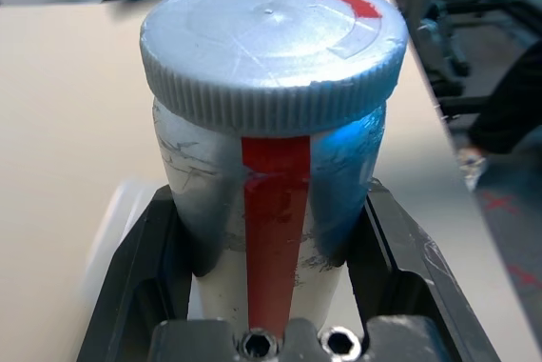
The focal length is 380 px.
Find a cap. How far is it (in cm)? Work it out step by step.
Location: (258, 55)
Endpoints: (142, 55), (403, 55)
Apparent size = 403 - 142 = 261 px
Real size ≈ 4.8 cm
Depth = focal length * real size / apparent size = 380 * 4.8 / 261 = 7.0 cm
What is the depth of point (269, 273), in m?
0.093
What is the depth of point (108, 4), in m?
0.649
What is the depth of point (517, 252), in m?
1.122
